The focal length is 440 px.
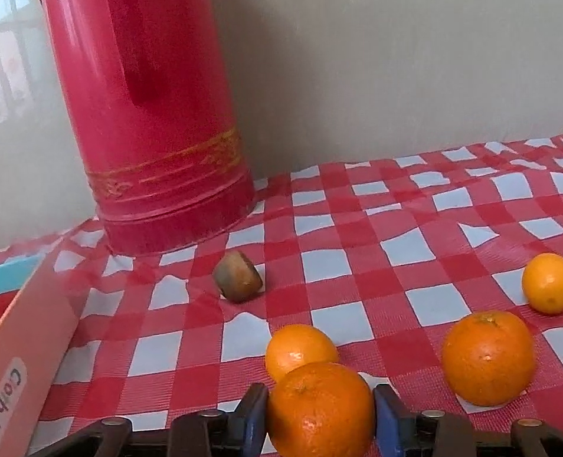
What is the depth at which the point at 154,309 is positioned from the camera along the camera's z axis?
287 mm

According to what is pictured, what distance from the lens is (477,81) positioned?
0.458 metres

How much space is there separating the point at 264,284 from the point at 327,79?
0.882ft

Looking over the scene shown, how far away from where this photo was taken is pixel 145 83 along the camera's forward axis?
30.2 centimetres

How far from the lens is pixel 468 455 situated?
0.241 ft

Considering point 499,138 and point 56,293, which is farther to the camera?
point 499,138

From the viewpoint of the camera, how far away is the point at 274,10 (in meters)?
0.428

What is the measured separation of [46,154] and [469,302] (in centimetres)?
48.0

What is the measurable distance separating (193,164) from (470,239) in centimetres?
21.7

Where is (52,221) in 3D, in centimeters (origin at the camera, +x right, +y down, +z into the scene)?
(-29.0, -1.7, 50.8)

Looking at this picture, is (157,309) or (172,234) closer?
(157,309)

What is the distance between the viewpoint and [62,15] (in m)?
0.289

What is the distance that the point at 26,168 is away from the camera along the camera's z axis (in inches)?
18.90

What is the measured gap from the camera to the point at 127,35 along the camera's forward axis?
270 mm

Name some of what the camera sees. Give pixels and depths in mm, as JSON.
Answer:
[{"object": "big orange", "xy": [487, 358], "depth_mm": 152}, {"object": "tall red thermos", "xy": [145, 75], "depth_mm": 298}, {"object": "brown cork-like stopper", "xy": [236, 276], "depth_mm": 263}, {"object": "smaller orange", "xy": [298, 350], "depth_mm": 184}]

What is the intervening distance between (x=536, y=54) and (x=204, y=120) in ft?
1.303

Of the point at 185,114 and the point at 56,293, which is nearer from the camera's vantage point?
the point at 56,293

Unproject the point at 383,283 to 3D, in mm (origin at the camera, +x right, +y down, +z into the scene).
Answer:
(62, 33, 262)
